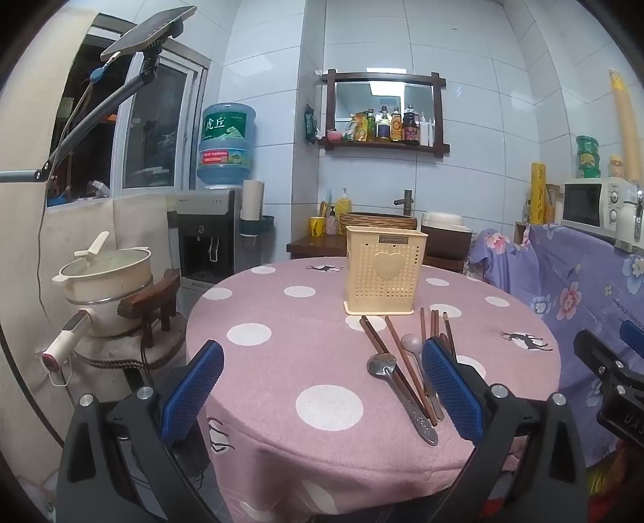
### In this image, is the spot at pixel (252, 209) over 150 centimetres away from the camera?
no

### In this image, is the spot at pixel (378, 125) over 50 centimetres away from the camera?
yes

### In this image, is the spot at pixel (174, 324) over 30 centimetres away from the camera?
yes

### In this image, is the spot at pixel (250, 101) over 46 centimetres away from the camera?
yes

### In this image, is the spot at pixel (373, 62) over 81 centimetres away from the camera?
yes

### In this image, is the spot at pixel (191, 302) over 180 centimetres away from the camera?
no

